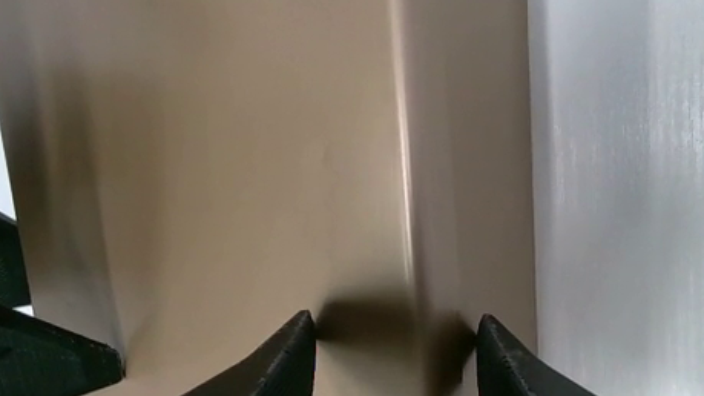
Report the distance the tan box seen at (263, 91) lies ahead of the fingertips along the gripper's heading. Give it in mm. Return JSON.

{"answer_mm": 40}

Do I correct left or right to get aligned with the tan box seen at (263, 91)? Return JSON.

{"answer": "left"}

